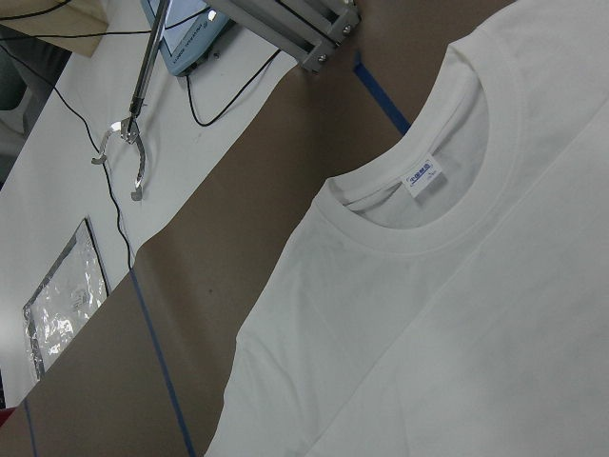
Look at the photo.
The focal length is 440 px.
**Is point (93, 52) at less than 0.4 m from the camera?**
no

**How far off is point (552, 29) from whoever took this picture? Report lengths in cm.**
30.0 cm

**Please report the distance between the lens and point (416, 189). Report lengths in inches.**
13.5 in

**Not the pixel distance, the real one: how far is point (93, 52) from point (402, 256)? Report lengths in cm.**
91.6 cm

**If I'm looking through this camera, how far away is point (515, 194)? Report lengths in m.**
0.305 m

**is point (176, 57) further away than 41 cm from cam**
yes

